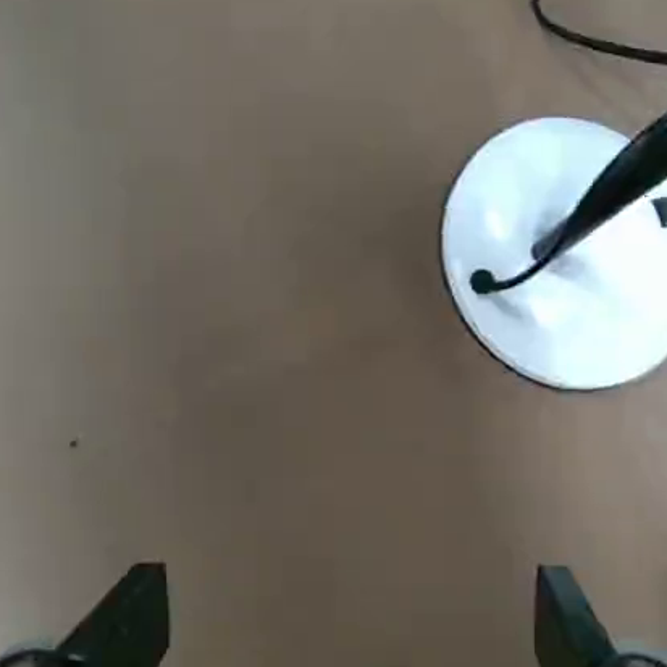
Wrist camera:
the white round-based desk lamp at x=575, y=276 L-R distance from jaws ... Right by 10 centimetres
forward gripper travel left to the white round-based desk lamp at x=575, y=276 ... 17 centimetres
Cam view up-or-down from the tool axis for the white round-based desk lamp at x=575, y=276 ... Up
